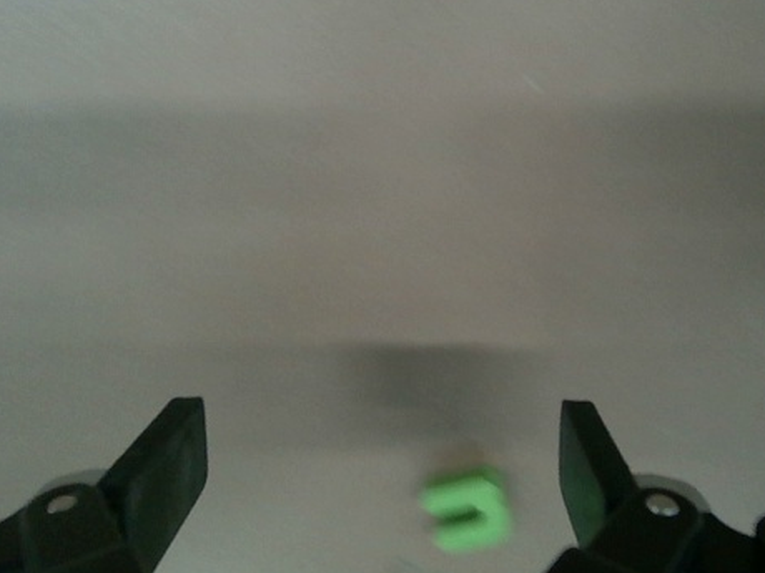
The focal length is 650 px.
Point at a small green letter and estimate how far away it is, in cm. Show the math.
Pixel: (463, 507)
Opposite edges: (457, 471), (475, 549)
Size in the image = √((475 − 457)² + (549 − 471)²) = 80 px
Actual size ≈ 2.5 cm
Depth = focal length × actual size ÷ size in the image = 650 × 2.5 ÷ 80 = 20.3 cm
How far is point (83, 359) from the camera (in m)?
0.201
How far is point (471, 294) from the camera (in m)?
0.191
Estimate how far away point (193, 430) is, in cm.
14.4
